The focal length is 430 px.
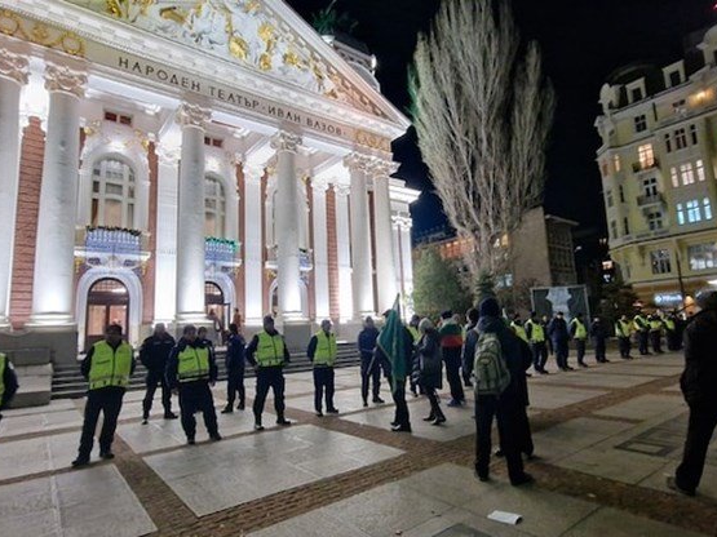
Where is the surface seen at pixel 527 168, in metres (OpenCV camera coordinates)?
(8.25, -4.85, 20.36)

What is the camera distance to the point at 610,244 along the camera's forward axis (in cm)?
3896

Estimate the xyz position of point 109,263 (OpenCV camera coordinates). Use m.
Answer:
(-10.75, -0.19, 18.88)

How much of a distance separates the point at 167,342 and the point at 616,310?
23.5 meters

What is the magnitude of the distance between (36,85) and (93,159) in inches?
135

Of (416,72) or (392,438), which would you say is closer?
(392,438)

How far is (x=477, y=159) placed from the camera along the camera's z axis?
66.3 feet

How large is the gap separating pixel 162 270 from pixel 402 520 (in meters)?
18.3

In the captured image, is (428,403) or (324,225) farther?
(324,225)

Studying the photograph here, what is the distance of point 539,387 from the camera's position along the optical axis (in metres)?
10.0

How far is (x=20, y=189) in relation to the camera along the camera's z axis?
16.8 metres

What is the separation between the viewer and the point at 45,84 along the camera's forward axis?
1543 cm

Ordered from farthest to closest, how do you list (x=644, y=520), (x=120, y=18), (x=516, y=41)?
(x=516, y=41) > (x=120, y=18) > (x=644, y=520)

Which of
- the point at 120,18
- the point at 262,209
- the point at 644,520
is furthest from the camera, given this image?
the point at 262,209

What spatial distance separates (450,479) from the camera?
441 centimetres

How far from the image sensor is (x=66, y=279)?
14.5 meters

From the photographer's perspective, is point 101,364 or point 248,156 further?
point 248,156

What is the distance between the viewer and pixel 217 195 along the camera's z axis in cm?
2278

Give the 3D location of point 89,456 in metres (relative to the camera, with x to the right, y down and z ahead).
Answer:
(-3.59, 2.53, 5.87)

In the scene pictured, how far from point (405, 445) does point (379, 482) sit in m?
1.33

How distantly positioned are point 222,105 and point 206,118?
114 centimetres

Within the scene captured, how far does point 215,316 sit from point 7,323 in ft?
25.2

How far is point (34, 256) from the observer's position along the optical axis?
16.7 m
